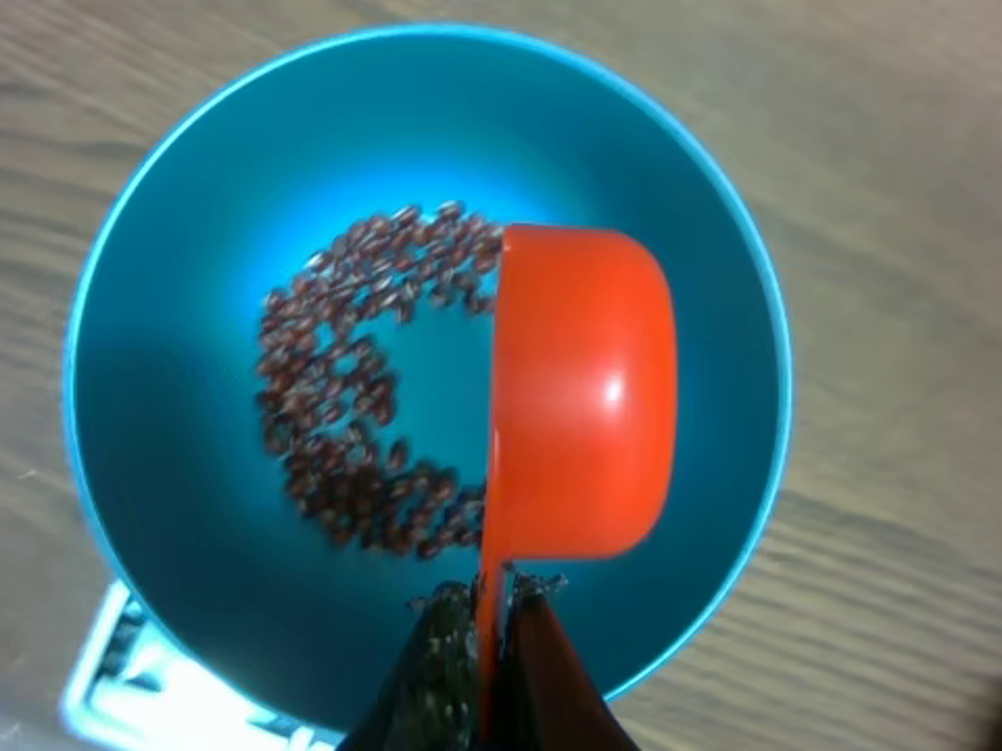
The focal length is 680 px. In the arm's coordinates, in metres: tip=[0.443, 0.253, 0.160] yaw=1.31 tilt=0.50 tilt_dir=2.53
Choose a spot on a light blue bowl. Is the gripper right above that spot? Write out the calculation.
Light blue bowl: pixel (397, 115)
Spot straight below the gripper: (436, 500)
Error right in the image ≈ -0.013 m
Error up in the image ≈ 0.104 m
Image right, in the arm's axes = (cos(yaw), sin(yaw)) = (cos(1.31), sin(1.31)) = (0.258, 0.966)
Image up, in the arm's axes = (-sin(yaw), cos(yaw)) = (-0.966, 0.258)
Move = error right × image right + error up × image up = -0.013 × (0.258, 0.966) + 0.104 × (-0.966, 0.258) = (-0.104, 0.014) m
Target = tip + move = (0.443, 0.253) + (-0.104, 0.014) = (0.339, 0.267) m
Distance to move = √((-0.104)² + 0.014²) = 0.105 m
Lined up (within 0.02 m)? 0.105 ≥ 0.02, so no
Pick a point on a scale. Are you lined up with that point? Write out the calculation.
Scale: pixel (147, 701)
Spot straight below the gripper: (436, 500)
Error right in the image ≈ -0.092 m
Error up in the image ≈ -0.068 m
Image right, in the arm's axes = (cos(yaw), sin(yaw)) = (cos(1.31), sin(1.31)) = (0.258, 0.966)
Image up, in the arm's axes = (-sin(yaw), cos(yaw)) = (-0.966, 0.258)
Move = error right × image right + error up × image up = -0.092 × (0.258, 0.966) + (-0.068) × (-0.966, 0.258) = (0.042, -0.106) m
Target = tip + move = (0.443, 0.253) + (0.042, -0.106) = (0.485, 0.147) m
Distance to move = √(0.042² + (-0.106)²) = 0.114 m
Lined up (within 0.02 m)? 0.114 ≥ 0.02, so no
